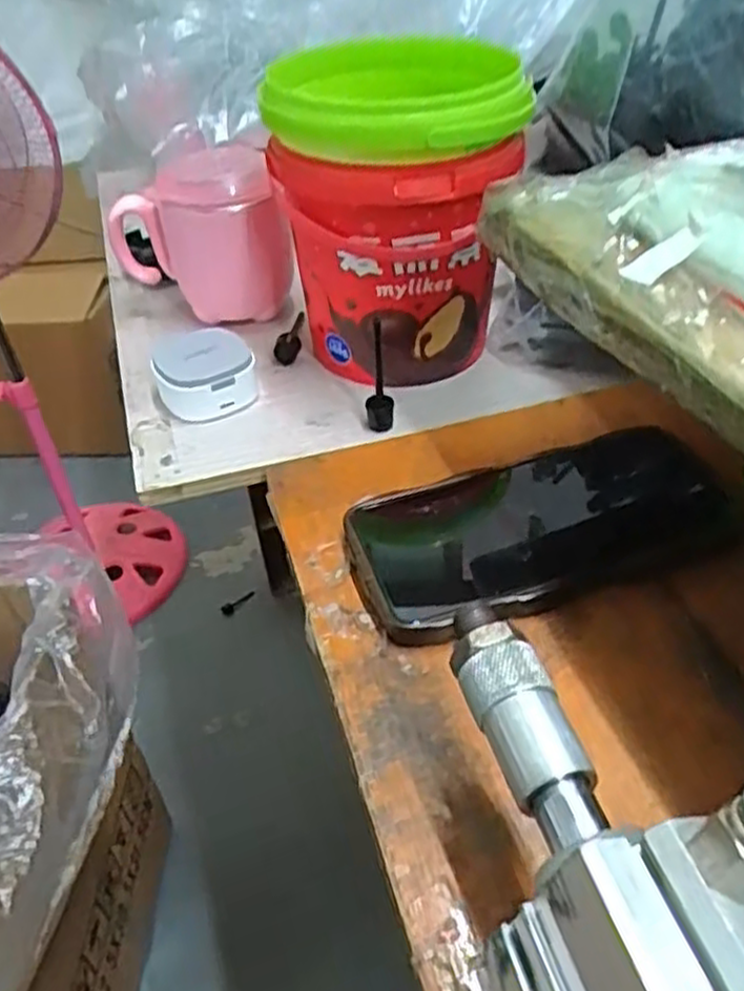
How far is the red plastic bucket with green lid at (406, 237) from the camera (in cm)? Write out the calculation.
Opposite edges: (395, 37), (395, 387)
Real size ≈ 19.4 cm
Size in the image = 387 − 37 = 350 px
Focal length ≈ 790 px
Distance from the camera = focal length × real size ÷ size in the image = 790 × 19.4 ÷ 350 = 43.8 cm
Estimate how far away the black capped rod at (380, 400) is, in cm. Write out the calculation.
Opposite edges: (379, 319), (378, 433)
Real size ≈ 6.0 cm
Size in the image = √((379 − 378)² + (433 − 319)²) = 114 px
Distance from the camera = focal length × real size ÷ size in the image = 790 × 6.0 ÷ 114 = 41.6 cm
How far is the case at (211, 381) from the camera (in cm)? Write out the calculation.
Opposite edges: (152, 375), (256, 375)
Real size ≈ 5.9 cm
Size in the image = 256 − 152 = 104 px
Distance from the camera = focal length × real size ÷ size in the image = 790 × 5.9 ÷ 104 = 44.8 cm
